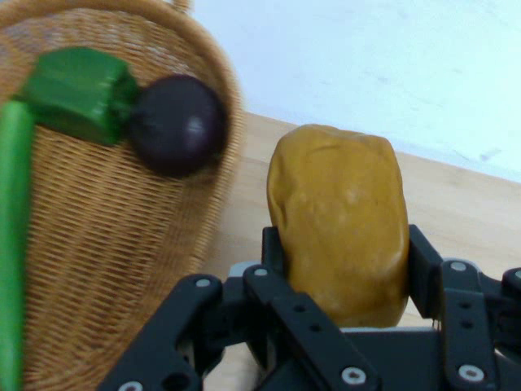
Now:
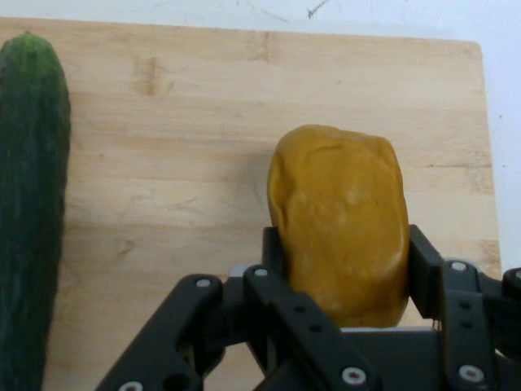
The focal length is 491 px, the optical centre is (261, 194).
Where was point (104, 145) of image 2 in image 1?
hidden
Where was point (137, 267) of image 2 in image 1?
hidden
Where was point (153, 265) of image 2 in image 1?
hidden
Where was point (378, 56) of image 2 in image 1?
out of view
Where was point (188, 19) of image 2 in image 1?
[405, 147]
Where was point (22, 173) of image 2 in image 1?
hidden
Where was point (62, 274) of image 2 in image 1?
hidden
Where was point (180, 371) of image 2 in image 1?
on the gripper
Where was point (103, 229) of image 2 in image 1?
hidden
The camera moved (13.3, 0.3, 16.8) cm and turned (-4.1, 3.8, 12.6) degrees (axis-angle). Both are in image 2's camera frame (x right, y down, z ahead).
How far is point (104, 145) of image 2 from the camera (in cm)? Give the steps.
Same point in image 1: hidden, so can't triangulate
Depth ≈ 26.5 cm
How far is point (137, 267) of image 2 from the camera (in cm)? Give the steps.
Same point in image 1: hidden, so can't triangulate
Depth ≈ 24.8 cm
